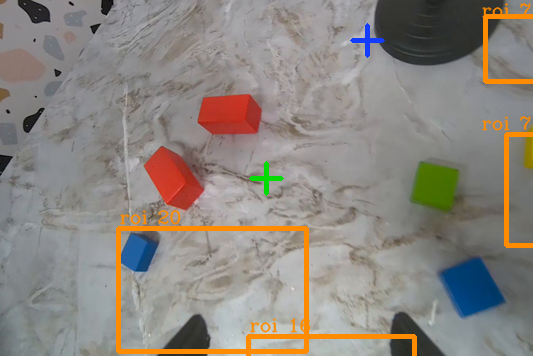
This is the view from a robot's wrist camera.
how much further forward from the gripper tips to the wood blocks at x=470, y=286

67 mm

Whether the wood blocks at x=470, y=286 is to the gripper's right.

Yes

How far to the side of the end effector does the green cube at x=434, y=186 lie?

Right 107 mm

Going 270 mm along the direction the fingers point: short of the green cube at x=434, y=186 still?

No

